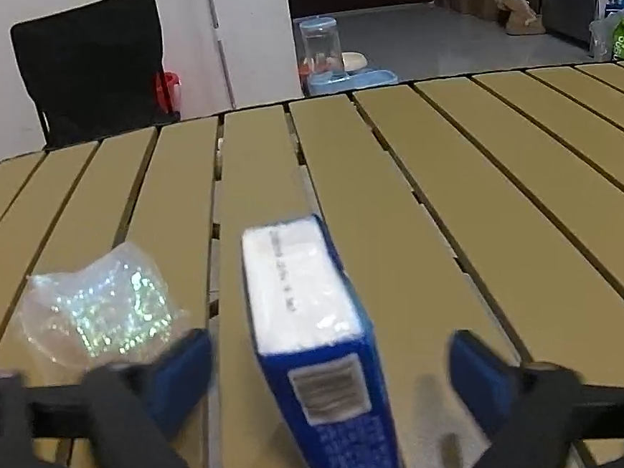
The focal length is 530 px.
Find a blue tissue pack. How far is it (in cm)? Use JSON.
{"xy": [313, 335], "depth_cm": 10.2}
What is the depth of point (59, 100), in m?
1.102
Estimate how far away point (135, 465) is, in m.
0.062
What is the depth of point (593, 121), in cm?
37.8
